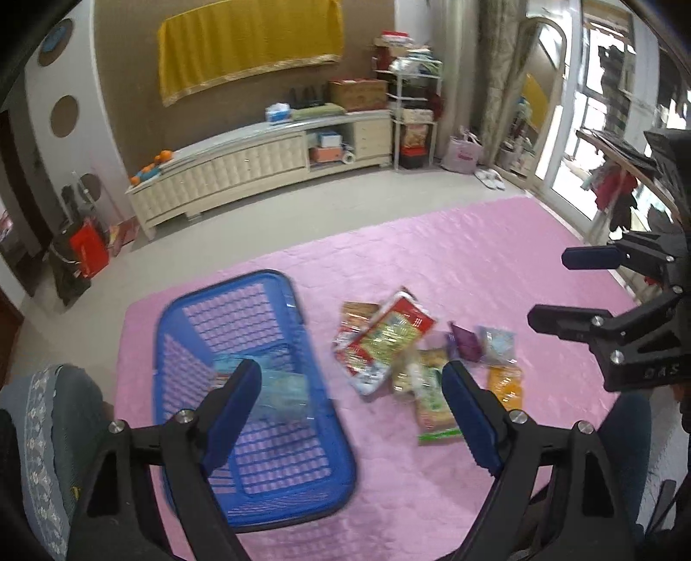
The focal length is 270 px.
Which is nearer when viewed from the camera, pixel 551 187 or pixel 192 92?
pixel 192 92

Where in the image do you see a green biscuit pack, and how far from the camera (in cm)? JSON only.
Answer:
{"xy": [432, 406], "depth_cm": 30.1}

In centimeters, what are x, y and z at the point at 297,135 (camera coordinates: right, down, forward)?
(-29.8, -88.0, 131.6)

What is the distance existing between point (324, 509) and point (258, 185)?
1601 mm

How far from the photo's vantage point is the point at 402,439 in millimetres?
283

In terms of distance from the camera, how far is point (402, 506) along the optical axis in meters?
0.227

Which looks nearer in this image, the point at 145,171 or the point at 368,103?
the point at 145,171

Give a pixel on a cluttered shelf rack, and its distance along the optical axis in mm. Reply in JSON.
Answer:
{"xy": [414, 112], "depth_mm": 1381}

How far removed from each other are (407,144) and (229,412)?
73.33 inches

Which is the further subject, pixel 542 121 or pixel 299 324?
pixel 542 121

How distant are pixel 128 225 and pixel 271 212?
3.851ft

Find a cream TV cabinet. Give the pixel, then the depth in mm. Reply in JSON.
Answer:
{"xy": [258, 159], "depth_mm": 1327}

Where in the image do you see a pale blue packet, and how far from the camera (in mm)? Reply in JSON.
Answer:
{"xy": [281, 393], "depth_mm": 278}

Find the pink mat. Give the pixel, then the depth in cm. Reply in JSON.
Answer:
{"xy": [432, 258], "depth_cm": 48.8}

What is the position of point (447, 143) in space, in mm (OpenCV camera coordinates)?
(707, -1058, 1614)

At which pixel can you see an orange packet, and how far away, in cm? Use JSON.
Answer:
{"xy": [503, 386], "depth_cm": 31.1}

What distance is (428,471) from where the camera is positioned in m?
0.254

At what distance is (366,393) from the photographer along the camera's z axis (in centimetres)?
32.2

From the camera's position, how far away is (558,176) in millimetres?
1388

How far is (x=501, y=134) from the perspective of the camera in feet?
5.229

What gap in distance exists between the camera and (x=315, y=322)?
0.402 metres

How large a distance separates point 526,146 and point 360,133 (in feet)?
6.577

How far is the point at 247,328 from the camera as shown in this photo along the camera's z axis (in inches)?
13.06
